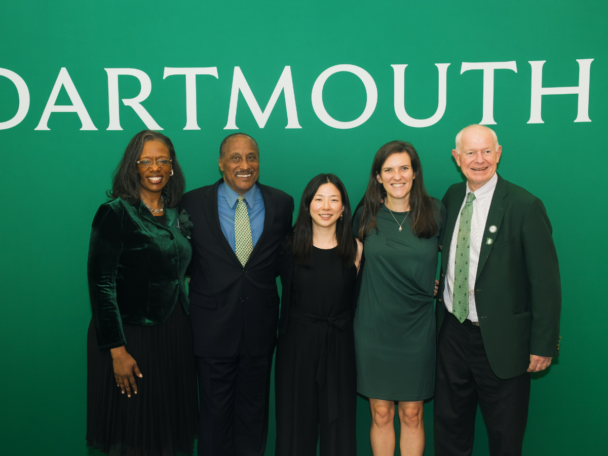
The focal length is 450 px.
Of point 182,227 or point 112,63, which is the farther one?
point 112,63

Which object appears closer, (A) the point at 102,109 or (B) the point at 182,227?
(B) the point at 182,227

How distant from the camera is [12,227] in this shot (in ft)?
9.51

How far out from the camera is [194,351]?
243 centimetres

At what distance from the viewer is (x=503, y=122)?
287cm

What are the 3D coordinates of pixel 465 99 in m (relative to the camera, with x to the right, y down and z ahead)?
(1.03, -0.82, 2.86)

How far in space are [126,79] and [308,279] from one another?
5.75ft

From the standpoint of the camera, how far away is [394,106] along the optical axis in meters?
2.88

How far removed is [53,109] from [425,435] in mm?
3299

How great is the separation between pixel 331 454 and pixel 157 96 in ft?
7.83

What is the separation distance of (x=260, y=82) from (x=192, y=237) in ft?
3.75

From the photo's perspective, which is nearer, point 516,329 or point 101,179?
point 516,329

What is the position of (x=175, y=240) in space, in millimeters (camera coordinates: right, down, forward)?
(-651, 63, 2239)

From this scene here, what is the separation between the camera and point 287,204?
102 inches

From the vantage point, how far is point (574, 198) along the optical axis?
2.91m

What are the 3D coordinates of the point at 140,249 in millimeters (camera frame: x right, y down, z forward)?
(-794, 104, 2138)

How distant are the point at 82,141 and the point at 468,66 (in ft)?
8.27

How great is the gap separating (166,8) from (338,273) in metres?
1.99

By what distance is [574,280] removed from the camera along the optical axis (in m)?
2.95

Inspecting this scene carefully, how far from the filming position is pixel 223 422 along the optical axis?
2.46m

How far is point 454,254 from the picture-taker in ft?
7.81
